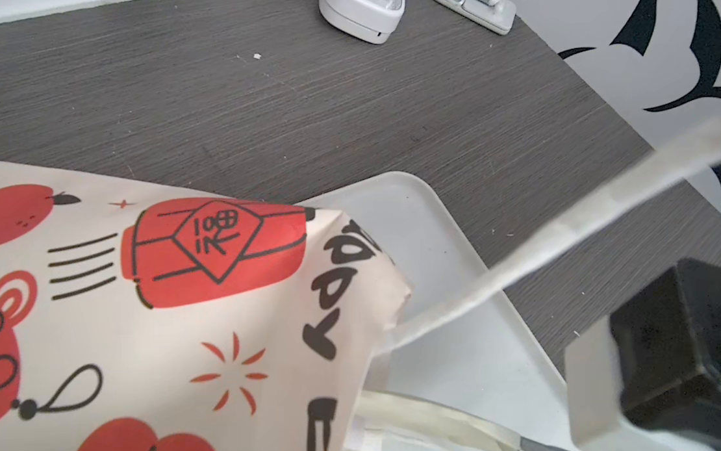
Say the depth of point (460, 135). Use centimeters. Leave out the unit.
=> 47.8
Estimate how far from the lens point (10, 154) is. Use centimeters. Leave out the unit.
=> 30.4
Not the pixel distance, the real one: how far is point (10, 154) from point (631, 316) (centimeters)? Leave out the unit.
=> 38.8
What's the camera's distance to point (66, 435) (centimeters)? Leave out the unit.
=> 14.3
